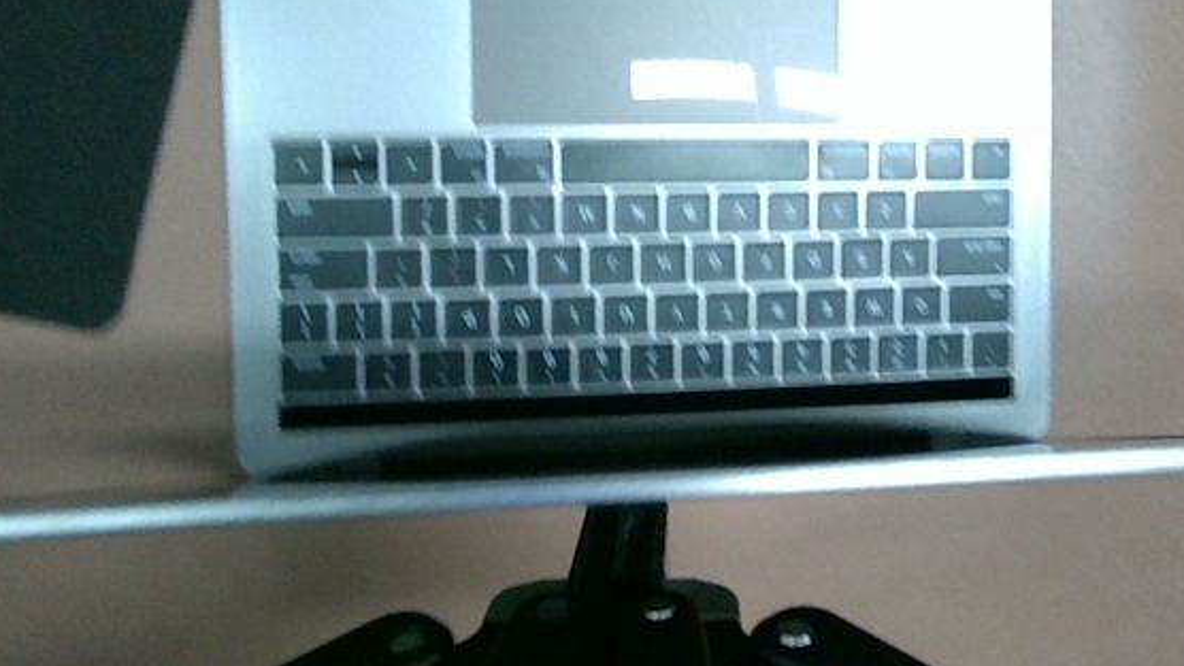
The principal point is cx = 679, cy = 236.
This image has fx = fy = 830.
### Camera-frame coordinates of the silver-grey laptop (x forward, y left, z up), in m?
[0.300, 0.025, 0.025]

